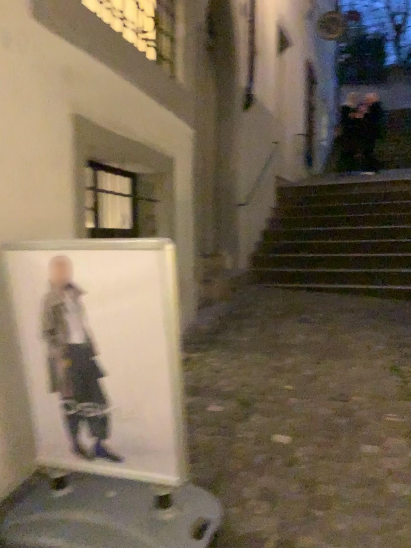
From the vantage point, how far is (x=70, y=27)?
2695 millimetres

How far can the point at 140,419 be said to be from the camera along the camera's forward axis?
1.93m

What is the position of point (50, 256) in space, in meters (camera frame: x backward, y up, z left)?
(-1.88, 0.06, 0.55)

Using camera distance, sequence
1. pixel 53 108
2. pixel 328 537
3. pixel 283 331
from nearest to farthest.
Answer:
1. pixel 328 537
2. pixel 53 108
3. pixel 283 331

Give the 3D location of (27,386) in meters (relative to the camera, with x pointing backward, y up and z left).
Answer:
(-2.33, -0.49, 0.78)

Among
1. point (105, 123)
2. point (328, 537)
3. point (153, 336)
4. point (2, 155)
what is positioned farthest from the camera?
point (105, 123)

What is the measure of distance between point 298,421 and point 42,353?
1.51 m

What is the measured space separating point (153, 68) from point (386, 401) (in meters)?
2.73

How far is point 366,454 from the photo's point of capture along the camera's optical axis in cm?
255

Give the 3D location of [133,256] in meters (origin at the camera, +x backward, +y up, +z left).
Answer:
(-1.79, 0.06, 0.24)

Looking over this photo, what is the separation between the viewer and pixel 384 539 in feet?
6.43

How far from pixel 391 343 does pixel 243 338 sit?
115cm

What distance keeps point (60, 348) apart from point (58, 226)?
0.85 meters

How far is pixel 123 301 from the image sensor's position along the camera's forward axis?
184 centimetres

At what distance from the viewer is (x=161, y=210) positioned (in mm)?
4361

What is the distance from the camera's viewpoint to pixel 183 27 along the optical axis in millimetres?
4610

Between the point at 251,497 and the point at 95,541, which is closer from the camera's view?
the point at 95,541

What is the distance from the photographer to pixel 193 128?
4849mm

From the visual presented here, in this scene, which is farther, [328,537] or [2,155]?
[2,155]

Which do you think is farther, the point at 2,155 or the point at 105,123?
the point at 105,123

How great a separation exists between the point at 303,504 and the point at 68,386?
3.47ft

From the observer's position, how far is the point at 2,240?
2.21 metres

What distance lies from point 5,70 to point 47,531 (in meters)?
1.80
